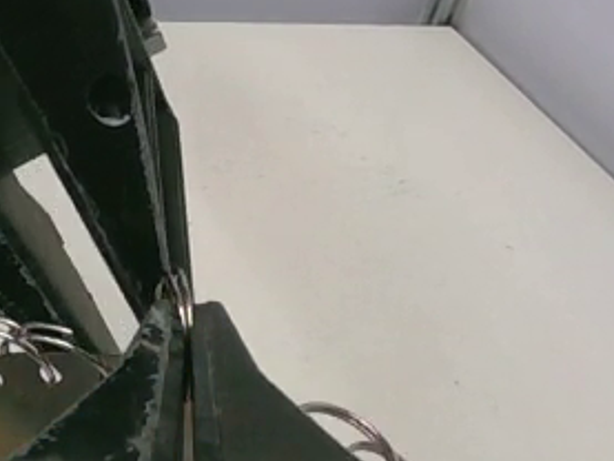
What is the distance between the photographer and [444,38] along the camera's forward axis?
3.184 ft

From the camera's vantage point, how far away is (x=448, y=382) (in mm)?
563

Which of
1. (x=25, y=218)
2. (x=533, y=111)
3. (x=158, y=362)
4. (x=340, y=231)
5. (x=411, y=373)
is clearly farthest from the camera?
(x=533, y=111)

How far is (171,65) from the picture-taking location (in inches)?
30.32

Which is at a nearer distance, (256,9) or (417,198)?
(417,198)

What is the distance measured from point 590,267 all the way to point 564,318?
0.078m

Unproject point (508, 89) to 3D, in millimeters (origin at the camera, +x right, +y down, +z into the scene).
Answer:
(204, -144, 914)

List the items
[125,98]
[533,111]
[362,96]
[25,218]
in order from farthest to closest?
[533,111] > [362,96] > [25,218] > [125,98]

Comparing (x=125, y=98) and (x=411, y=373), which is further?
(x=411, y=373)

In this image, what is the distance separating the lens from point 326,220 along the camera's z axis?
657 mm

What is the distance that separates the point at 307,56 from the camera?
85.4 centimetres

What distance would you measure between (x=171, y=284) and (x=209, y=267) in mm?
426

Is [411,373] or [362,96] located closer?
[411,373]

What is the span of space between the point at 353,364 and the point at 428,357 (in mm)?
54

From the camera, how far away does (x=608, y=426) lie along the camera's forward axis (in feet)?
1.879

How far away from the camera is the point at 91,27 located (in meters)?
0.131

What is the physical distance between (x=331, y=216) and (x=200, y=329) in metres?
0.537

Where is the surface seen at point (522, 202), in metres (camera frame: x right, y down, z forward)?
(0.178, -0.023, 0.752)

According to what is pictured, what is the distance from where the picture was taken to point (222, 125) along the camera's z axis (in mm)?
718

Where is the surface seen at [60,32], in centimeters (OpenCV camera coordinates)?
(-3.8, -3.0, 12.9)

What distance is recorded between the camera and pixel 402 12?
3.404ft

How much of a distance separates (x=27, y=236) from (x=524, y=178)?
0.661 metres

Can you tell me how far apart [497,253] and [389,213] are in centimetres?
8.7
